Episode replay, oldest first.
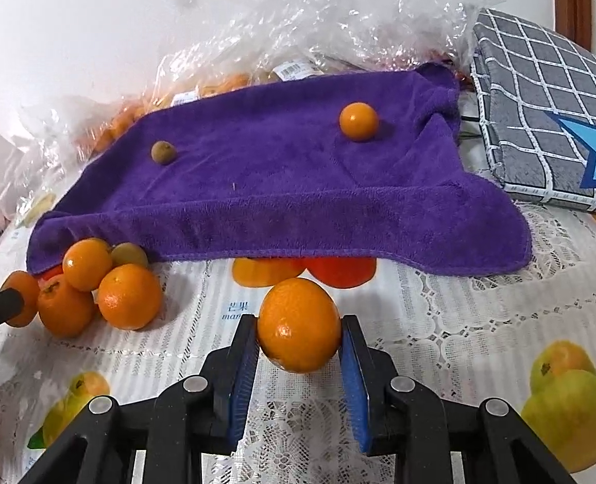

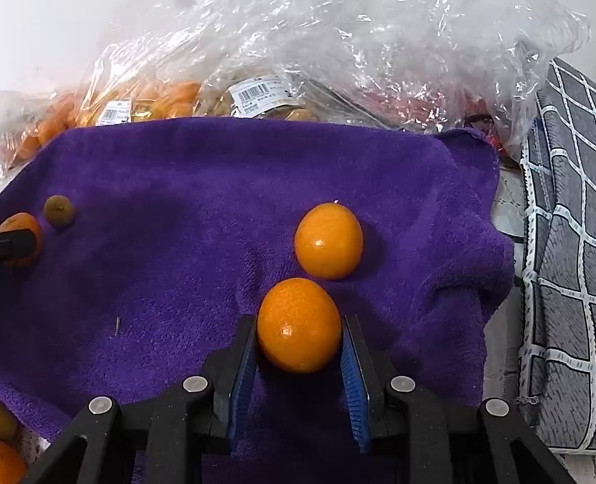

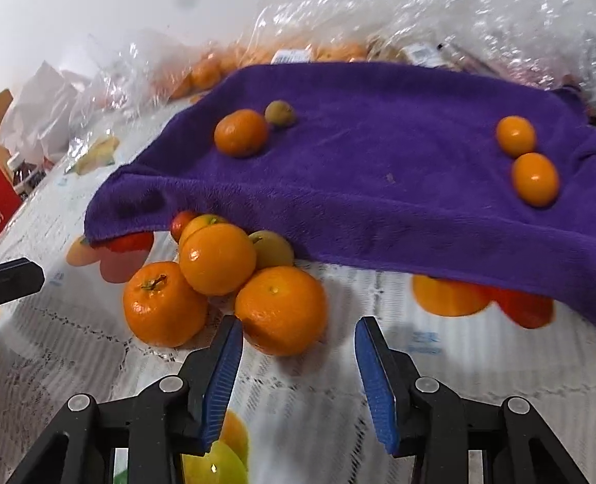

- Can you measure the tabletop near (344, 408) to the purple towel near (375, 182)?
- ~13.6cm
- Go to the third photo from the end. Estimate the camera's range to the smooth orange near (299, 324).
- That's 10.1cm.
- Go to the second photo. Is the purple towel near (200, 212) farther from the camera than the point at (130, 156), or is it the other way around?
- It's the point at (130, 156).
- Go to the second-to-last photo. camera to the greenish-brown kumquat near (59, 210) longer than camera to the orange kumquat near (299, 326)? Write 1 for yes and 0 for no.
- 1
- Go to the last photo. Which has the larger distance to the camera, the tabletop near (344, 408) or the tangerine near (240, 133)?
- The tangerine lies farther out.
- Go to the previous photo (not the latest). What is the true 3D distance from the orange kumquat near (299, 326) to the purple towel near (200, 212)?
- Roughly 11.4cm in a straight line.
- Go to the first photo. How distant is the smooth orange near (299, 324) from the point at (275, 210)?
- Somewhere around 7.5cm.
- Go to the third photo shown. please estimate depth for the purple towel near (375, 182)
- Estimated at 19.5cm.
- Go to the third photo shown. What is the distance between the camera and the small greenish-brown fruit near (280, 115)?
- The depth is 24.6cm.
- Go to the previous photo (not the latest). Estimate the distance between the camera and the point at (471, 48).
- I'd say 15.9cm.
